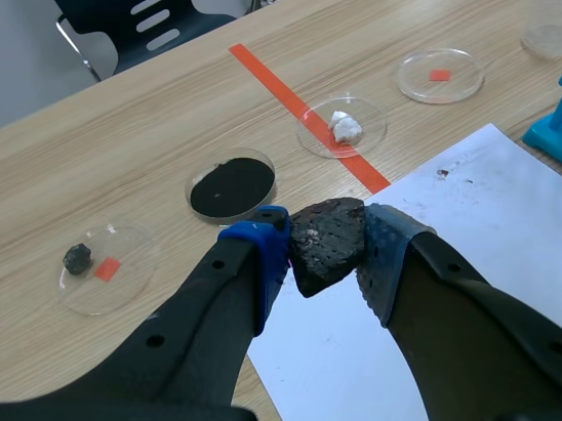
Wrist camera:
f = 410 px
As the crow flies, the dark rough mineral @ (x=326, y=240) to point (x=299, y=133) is 29.3 cm.
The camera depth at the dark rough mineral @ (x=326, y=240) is 14.1 cm.
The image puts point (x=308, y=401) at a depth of 26.0 cm.
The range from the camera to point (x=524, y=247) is 30.0 cm.
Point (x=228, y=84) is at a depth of 49.7 cm.
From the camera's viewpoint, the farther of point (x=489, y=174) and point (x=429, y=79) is point (x=429, y=79).
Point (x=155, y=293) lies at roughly 33.2 cm from the camera.
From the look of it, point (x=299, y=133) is 42.0 cm from the camera.
